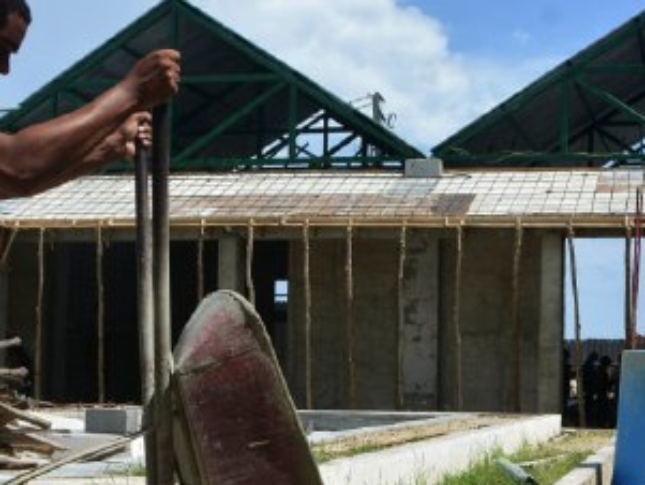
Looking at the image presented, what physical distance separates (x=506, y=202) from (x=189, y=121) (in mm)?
6826

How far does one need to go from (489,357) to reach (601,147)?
6.14 m

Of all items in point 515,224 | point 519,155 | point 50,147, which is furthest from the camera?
point 519,155

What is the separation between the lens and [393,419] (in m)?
13.5

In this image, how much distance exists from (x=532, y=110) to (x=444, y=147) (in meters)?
1.69

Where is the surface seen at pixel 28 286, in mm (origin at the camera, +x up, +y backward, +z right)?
(-632, -18607, -4146)

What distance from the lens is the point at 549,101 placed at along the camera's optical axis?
65.1ft

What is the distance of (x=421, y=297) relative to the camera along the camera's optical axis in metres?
16.8

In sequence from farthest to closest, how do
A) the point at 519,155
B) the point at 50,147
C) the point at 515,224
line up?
the point at 519,155 > the point at 515,224 > the point at 50,147

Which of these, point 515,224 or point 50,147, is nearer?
point 50,147

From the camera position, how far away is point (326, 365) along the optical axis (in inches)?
683

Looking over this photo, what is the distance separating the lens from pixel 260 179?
18871 millimetres

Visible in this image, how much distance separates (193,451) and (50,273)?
1647cm

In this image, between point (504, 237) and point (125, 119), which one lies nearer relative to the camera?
point (125, 119)

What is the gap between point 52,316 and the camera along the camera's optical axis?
1922 centimetres

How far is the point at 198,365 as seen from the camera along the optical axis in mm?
2585

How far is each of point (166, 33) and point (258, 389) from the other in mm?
18094

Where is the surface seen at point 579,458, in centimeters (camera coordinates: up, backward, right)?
(-185, -1085, 221)

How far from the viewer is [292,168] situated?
19.3 metres

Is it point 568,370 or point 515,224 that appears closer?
point 515,224

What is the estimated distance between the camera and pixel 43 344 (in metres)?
19.3

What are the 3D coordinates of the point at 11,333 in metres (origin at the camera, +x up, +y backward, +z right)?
(-1.30, -18.66, -4.40)

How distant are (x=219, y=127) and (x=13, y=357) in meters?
4.45
